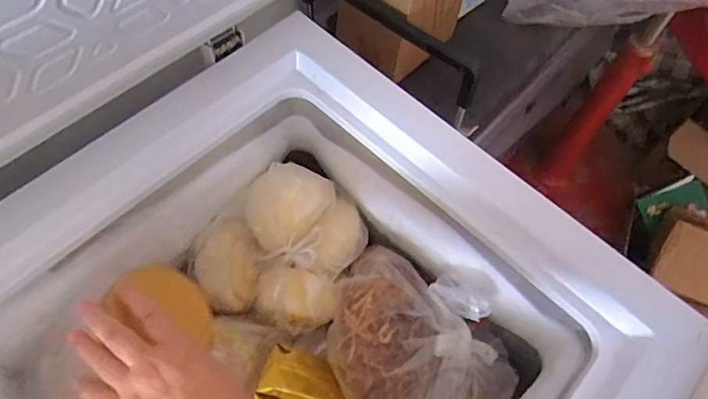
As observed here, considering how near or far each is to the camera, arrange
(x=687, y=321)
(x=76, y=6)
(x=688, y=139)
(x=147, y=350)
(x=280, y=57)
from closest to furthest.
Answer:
1. (x=76, y=6)
2. (x=147, y=350)
3. (x=687, y=321)
4. (x=280, y=57)
5. (x=688, y=139)

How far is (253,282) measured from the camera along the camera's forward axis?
1.921 feet

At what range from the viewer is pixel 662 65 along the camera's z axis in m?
1.30

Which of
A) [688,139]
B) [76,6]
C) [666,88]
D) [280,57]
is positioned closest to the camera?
[76,6]

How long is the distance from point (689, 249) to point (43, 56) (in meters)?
1.36

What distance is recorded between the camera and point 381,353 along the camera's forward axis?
51.0 cm

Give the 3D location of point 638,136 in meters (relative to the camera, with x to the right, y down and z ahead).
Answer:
(0.877, -0.194, 1.506)

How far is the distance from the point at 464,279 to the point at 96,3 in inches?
16.33

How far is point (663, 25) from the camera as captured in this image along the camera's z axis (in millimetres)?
1016

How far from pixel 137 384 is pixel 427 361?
0.969ft

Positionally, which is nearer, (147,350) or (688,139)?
(147,350)

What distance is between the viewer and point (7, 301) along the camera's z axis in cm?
42.1

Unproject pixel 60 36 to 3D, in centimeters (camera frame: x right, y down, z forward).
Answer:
(-18.7, -10.4, 31.1)

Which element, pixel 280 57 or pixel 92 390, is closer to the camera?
pixel 92 390

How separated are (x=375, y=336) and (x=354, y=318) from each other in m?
0.03

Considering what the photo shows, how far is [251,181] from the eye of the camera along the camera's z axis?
604mm

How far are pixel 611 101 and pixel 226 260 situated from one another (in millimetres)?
1356

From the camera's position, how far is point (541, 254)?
450 millimetres

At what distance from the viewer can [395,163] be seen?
0.50 metres

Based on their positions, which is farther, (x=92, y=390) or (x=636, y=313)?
(x=636, y=313)

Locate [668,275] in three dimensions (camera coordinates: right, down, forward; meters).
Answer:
(0.800, 0.194, 1.244)

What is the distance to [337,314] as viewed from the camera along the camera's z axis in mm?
526

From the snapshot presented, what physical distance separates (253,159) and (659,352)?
45.6cm
